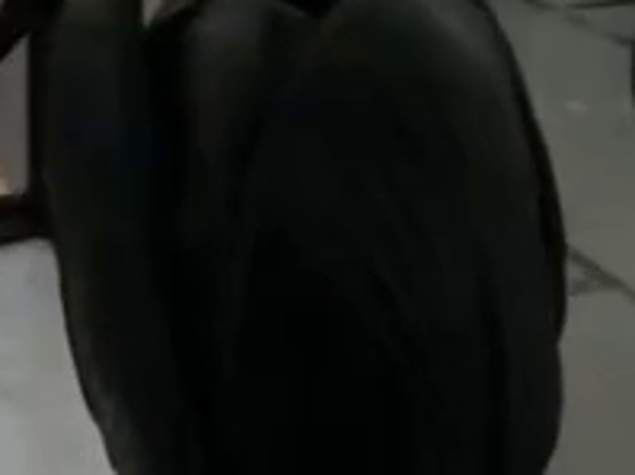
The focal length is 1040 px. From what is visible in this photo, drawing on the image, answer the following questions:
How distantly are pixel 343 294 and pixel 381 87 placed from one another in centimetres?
1.5

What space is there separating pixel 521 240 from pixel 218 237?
0.075 ft

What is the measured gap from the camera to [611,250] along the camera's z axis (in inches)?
115.11

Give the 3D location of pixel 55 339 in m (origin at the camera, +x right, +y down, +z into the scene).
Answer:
(-0.213, 0.083, 0.821)

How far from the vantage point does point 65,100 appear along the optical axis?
84 mm

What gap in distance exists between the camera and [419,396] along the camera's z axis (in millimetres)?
76

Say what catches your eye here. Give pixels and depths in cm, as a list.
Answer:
- bloom (346, 288): 7.5 cm

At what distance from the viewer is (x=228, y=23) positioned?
8.2 cm

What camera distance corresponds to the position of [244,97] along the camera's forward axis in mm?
79

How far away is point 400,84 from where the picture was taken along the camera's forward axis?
0.251 ft

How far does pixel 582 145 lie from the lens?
3.54 m

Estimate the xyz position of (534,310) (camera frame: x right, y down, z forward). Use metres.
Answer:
(0.017, 0.006, 0.081)

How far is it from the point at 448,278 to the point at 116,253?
0.084 feet

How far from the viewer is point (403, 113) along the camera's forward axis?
0.250 feet
